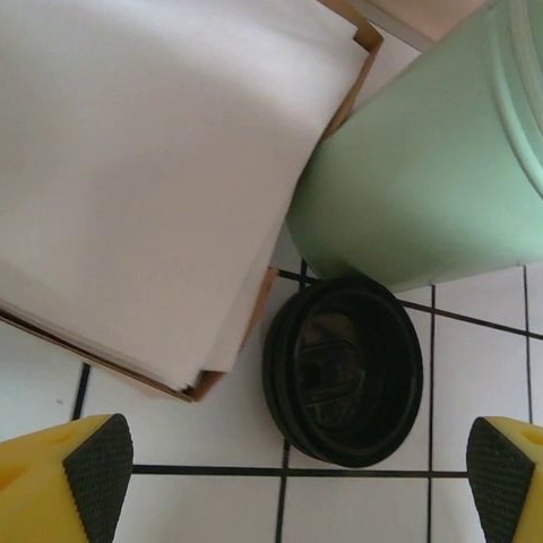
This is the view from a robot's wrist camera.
### Turning the camera which way, left or right, would fail to move the mint green holder at pixel column 442, row 170 toward the centre of the frame?
left

### Would rotating the camera to the left push the white paper bag at pixel column 104, row 170 further from the centre of view?
no

